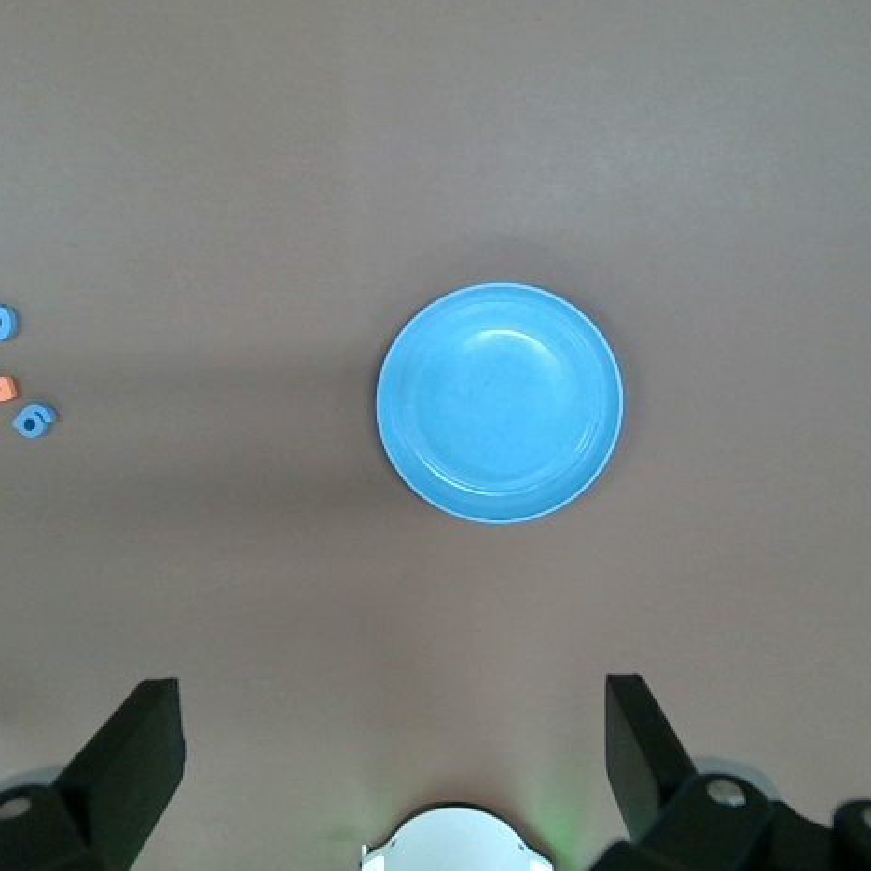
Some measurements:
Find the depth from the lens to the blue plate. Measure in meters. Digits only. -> 0.596
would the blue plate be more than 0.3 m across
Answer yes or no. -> no
